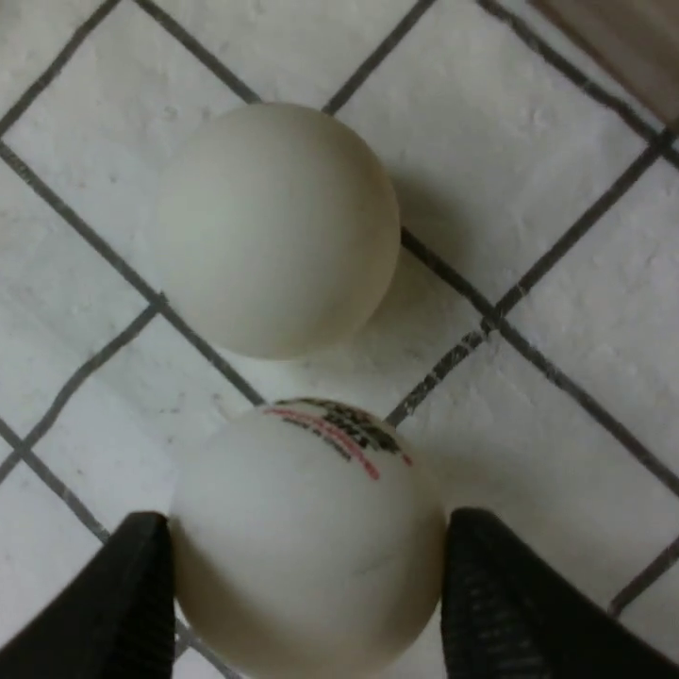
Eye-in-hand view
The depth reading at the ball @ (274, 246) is 0.123 meters.
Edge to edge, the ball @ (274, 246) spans 0.037 meters.
